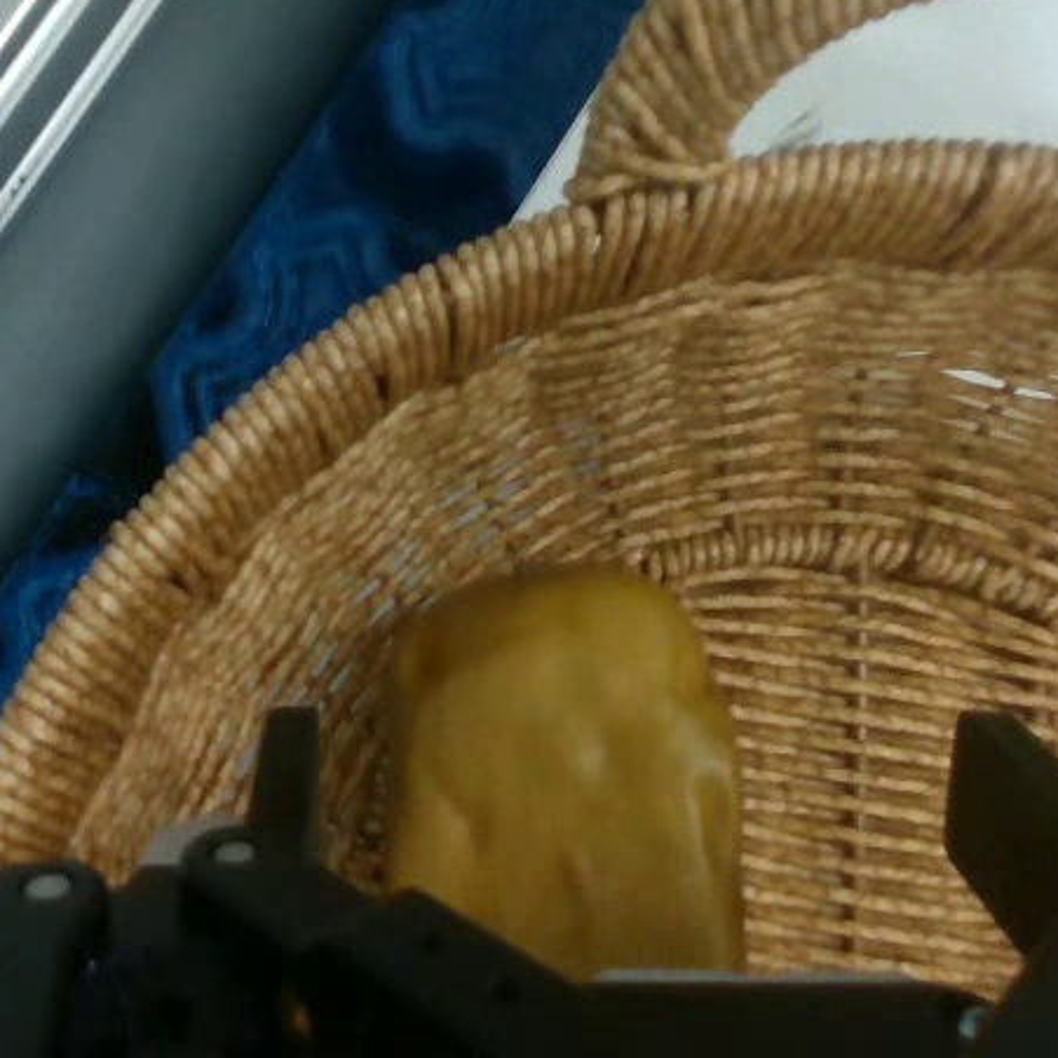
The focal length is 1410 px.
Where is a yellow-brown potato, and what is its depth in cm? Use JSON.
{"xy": [571, 765], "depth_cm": 20.0}
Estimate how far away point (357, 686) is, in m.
0.245
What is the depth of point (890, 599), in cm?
25.1
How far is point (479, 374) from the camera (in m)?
0.219
